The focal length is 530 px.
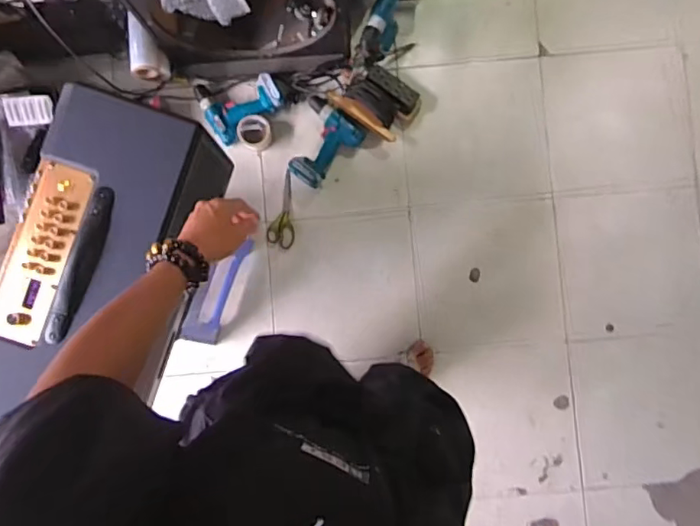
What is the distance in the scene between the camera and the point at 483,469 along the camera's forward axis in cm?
140.9

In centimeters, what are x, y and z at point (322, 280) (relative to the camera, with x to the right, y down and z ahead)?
(-7.5, 4.9, 143.6)

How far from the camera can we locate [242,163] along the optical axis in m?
1.43

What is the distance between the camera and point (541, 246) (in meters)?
1.45

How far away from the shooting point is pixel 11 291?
2.720ft

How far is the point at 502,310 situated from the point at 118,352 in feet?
3.73

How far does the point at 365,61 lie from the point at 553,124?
0.55m

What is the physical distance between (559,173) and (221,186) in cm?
92.5

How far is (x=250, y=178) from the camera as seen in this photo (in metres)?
1.42

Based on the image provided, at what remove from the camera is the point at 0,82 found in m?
1.28

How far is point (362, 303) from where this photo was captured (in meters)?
1.43

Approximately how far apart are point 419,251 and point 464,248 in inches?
4.75

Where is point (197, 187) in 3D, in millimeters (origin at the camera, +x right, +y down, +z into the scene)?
(-292, -144, 1017)

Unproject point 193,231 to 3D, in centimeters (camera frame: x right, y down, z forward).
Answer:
(-18.3, -3.7, 62.0)

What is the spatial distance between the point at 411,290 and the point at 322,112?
53.8 centimetres

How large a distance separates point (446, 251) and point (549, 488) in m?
0.68

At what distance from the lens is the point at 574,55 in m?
1.46

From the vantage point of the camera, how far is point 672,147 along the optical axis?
4.809 feet
